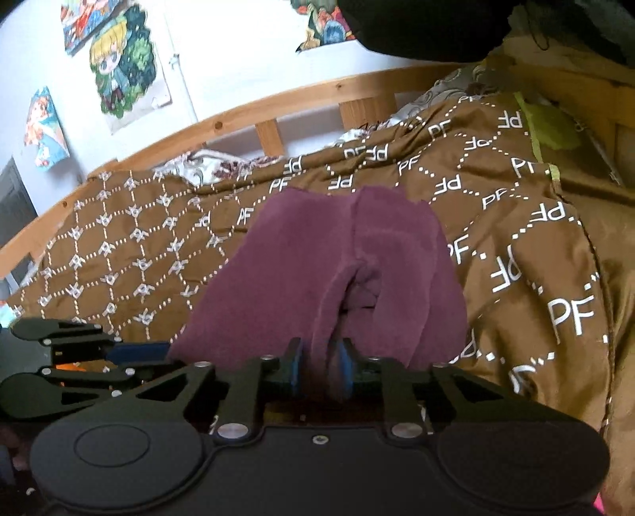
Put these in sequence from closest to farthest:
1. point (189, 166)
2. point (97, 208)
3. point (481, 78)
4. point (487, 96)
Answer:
point (487, 96) < point (481, 78) < point (97, 208) < point (189, 166)

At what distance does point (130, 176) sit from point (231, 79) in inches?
12.90

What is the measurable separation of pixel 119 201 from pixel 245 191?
310 mm

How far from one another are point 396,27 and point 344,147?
19.5 cm

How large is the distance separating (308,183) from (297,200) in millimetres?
83

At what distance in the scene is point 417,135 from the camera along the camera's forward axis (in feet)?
1.150

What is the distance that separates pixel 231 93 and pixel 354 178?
1.458 ft

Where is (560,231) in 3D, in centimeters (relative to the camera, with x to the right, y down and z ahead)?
(17.4, -3.1, 16.3)

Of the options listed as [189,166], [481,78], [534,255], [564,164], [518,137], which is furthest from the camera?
[189,166]

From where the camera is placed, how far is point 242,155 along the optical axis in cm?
65.2

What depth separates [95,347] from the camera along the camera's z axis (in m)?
0.176

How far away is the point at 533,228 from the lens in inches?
7.07

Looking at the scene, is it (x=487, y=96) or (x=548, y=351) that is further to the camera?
(x=487, y=96)

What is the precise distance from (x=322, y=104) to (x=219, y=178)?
269mm

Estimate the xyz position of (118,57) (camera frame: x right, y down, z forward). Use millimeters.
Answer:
(-569, -607, 511)

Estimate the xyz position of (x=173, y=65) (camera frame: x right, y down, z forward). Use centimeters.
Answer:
(-37.6, -52.9, 54.5)

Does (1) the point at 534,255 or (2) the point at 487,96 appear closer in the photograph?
(1) the point at 534,255

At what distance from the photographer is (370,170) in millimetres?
396

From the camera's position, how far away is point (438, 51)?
28.9cm

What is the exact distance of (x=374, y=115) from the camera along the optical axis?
1.794 feet

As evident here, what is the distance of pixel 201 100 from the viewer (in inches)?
24.00

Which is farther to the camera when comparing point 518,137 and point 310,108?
point 310,108

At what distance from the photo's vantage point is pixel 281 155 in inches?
24.69
